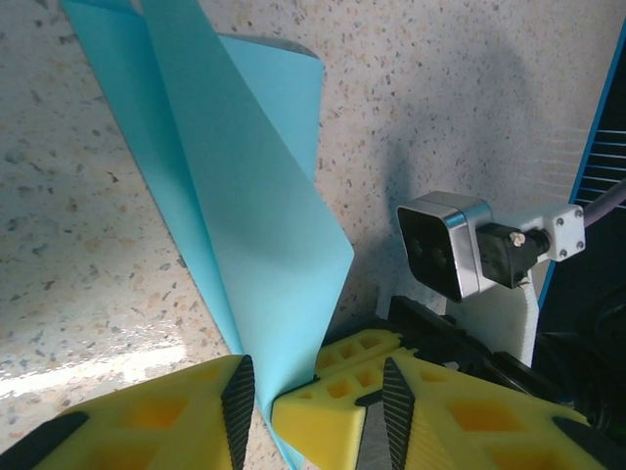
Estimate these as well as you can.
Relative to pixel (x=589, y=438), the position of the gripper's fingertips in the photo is higher.
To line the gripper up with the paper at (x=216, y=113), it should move 3.0 cm to the left and 5.4 cm up.
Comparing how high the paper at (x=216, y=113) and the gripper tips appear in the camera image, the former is higher.
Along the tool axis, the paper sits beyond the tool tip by 4.4 cm.
